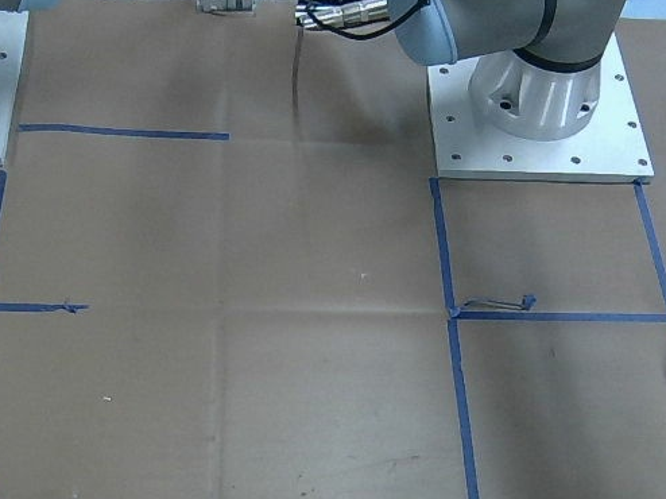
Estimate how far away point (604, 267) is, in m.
1.029
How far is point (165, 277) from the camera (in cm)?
98.9
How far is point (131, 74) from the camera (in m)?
1.140
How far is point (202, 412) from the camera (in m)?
0.909
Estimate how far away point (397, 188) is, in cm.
106.3
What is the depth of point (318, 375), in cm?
94.2
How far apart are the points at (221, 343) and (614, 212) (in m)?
0.476
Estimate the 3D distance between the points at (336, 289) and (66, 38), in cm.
49.1
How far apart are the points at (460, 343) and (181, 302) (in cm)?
29.3
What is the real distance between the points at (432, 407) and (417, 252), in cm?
19.3
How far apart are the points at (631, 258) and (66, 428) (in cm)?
63.3
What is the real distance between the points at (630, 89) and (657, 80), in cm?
4.4
